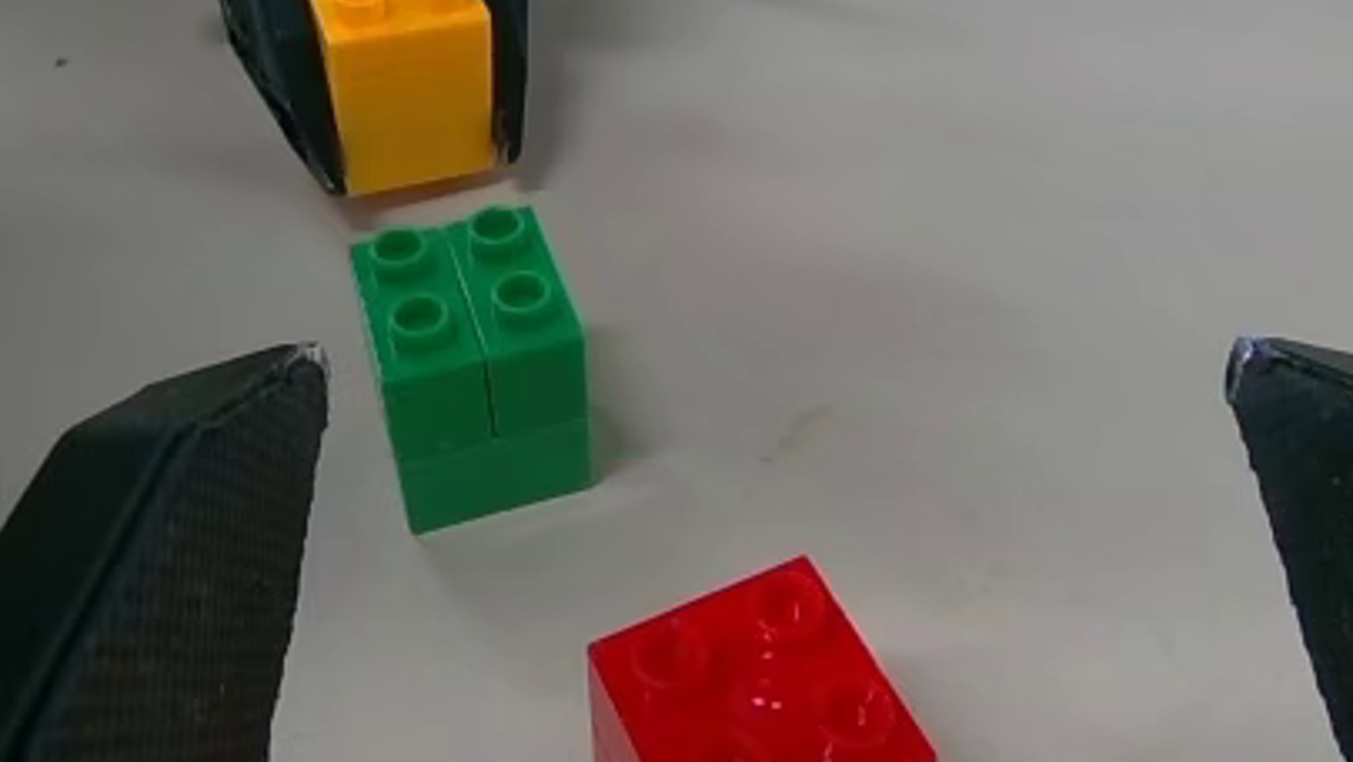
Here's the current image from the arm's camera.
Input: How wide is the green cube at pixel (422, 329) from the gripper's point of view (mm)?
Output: It's about 15 mm across.
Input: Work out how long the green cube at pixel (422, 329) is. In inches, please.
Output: I'd put the green cube at pixel (422, 329) at 1.4 in.
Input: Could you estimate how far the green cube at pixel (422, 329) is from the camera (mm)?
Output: Roughly 188 mm from the viewpoint.
